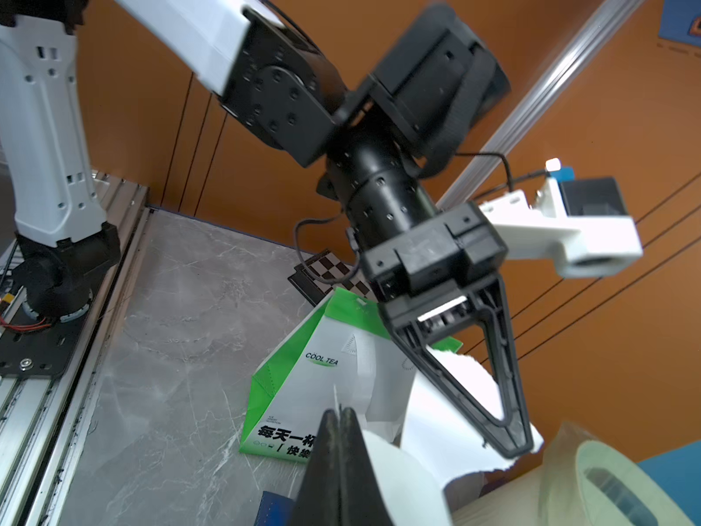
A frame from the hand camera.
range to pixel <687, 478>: 45 centimetres
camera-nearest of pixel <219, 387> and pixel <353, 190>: pixel <353, 190>
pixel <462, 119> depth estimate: 17 centimetres
